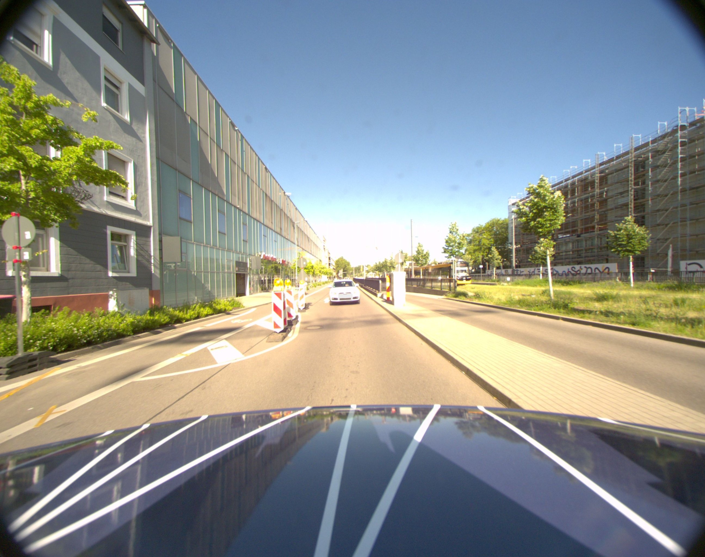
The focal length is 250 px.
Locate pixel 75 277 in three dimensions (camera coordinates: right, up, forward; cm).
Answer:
(-1126, 16, 1001)

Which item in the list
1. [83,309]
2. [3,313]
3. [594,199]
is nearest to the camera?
[3,313]

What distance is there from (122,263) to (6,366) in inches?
402

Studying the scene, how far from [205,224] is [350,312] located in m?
14.8

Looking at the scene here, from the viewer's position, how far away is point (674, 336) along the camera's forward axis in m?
5.62

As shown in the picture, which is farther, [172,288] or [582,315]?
[172,288]

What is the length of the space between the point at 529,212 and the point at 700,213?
41.8m

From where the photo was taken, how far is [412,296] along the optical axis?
2245 cm

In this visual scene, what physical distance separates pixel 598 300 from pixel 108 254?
24.1 m

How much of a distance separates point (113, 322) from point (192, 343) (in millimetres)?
2344

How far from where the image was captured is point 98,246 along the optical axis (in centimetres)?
1094

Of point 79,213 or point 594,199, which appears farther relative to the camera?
point 594,199

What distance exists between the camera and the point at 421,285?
27652 millimetres

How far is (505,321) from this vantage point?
349 inches

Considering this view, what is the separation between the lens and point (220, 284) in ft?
71.3

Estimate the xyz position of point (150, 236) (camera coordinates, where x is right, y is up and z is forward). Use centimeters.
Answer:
(-1134, 247, 1377)

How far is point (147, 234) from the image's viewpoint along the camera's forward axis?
13583 mm

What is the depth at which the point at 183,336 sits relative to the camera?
27.1 ft

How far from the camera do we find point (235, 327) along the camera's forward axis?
951 centimetres

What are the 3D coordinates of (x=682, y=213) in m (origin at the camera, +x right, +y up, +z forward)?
(44.24, 9.13, 33.34)

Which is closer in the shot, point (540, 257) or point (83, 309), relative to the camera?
point (83, 309)

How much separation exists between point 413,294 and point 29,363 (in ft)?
80.7

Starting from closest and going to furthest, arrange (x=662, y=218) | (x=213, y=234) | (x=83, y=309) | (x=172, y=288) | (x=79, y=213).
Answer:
1. (x=79, y=213)
2. (x=83, y=309)
3. (x=172, y=288)
4. (x=213, y=234)
5. (x=662, y=218)
